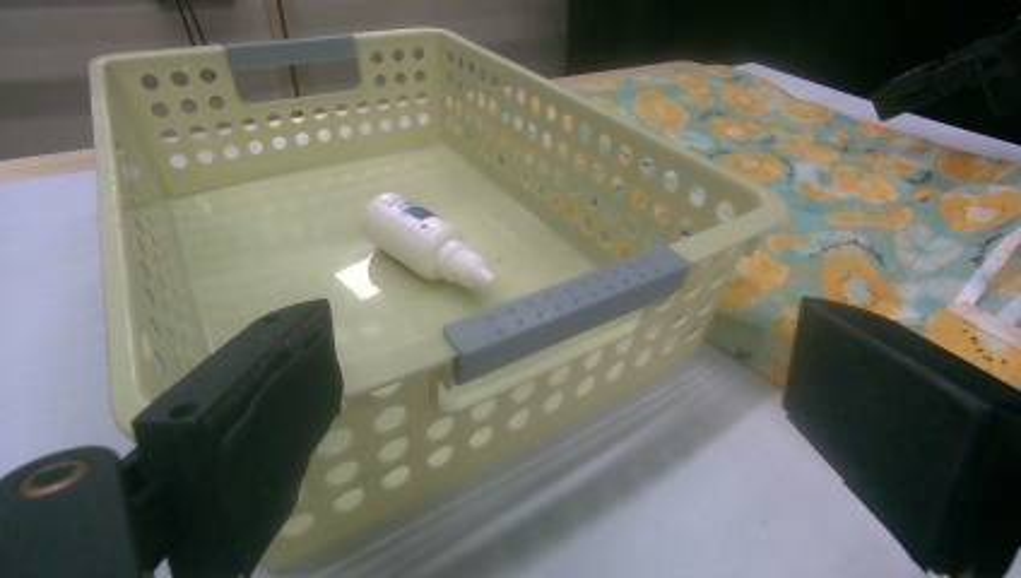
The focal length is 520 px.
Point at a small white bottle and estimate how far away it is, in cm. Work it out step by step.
Location: (425, 237)
Edges: (412, 271), (445, 220)
Apparent size = √((445 - 412)² + (271 - 220)²) = 61 px
Real size ≈ 3.1 cm
Distance from the camera = focal length × real size / apparent size = 520 × 3.1 / 61 = 26.4 cm
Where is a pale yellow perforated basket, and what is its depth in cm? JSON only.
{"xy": [603, 201], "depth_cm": 27.2}
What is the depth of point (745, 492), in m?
0.194
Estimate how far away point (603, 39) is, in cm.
151.2
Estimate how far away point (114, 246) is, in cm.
14.7
